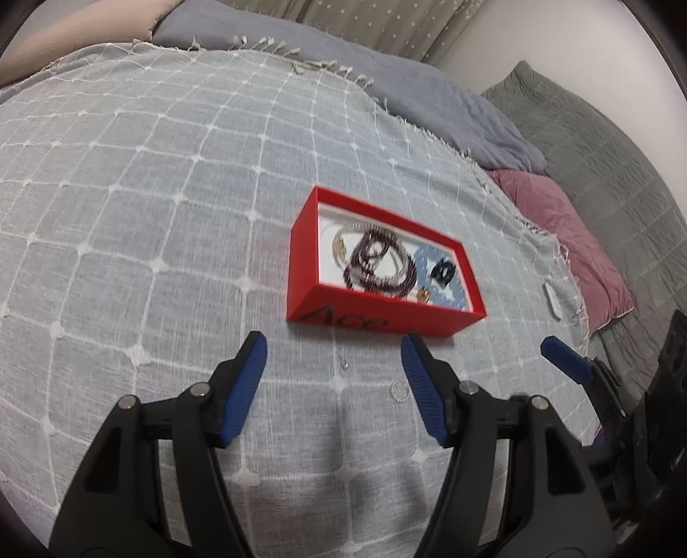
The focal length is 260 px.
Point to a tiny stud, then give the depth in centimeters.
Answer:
[345,365], 19.6 centimeters

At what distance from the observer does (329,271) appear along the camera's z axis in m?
0.189

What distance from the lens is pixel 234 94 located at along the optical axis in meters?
0.343

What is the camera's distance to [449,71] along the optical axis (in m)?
1.558

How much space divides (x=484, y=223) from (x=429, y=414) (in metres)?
0.499

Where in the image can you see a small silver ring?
(398,392)

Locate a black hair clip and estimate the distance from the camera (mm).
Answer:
(445, 271), 239 mm

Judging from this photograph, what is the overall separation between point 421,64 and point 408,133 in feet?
2.804

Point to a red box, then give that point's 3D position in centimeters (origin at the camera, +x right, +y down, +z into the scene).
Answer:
(326,318), at (-0.4, 3.5, 19.2)

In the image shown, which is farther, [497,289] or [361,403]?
[497,289]

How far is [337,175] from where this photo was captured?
321 millimetres

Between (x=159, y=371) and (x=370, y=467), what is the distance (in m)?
0.162

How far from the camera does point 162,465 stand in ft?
0.330

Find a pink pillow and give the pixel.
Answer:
(571, 241)

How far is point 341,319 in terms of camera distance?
0.644ft

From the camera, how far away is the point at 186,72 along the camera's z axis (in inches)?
13.14

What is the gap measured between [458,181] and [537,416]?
0.576 meters

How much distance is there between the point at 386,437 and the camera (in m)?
0.175

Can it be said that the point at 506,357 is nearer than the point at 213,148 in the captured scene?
No

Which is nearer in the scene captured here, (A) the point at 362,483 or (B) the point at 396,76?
(A) the point at 362,483

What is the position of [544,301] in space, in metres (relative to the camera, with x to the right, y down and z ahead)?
(0.481, 0.071, 0.455)

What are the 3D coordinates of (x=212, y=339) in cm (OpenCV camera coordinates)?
(-8.1, 4.7, 16.2)
